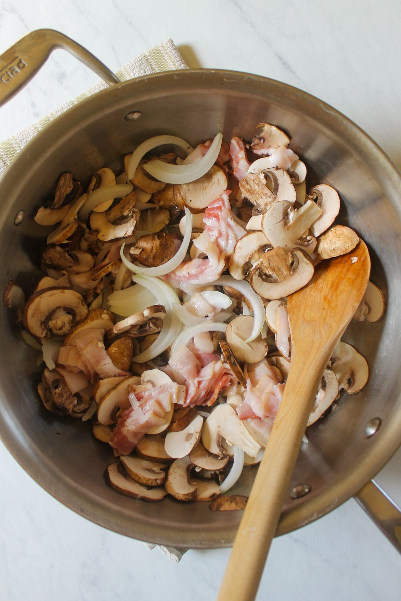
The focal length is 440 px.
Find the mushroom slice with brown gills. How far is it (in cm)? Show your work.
Location: (281, 273)
Edges: (252, 286), (311, 259)
Apparent size = sqrt((311 - 252)^2 + (286 - 259)^2) = 65 px
Physical size ≈ 4.6 cm
Depth = focal length * physical size / apparent size = 440 * 4.6 / 65 = 31.1 cm
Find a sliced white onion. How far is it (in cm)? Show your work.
Location: (167, 321)
Edges: (159, 354), (160, 279)
Apparent size = sqrt((160 - 159)^2 + (354 - 279)^2) = 75 px
Physical size ≈ 5.7 cm
Depth = focal length * physical size / apparent size = 440 * 5.7 / 75 = 33.4 cm
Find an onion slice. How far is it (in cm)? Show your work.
Location: (185, 169)
Edges: (154, 177), (218, 155)
Apparent size = sqrt((218 - 154)^2 + (177 - 155)^2) = 68 px
Physical size ≈ 5.0 cm
Depth = focal length * physical size / apparent size = 440 * 5.0 / 68 = 32.4 cm
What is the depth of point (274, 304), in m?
0.324
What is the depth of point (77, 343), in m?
0.317
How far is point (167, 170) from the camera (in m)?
0.334
